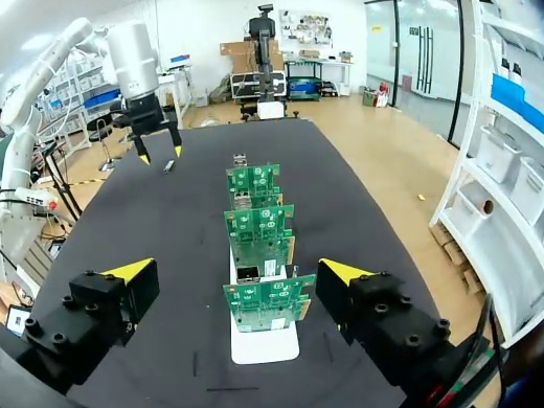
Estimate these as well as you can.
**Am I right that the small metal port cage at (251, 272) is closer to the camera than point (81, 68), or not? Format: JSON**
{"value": true}

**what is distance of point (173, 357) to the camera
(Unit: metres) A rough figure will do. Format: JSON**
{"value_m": 0.21}

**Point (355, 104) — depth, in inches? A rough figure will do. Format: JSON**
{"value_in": 136}

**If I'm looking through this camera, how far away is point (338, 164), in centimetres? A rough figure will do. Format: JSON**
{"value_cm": 54}

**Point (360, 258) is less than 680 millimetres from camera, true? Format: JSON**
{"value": true}

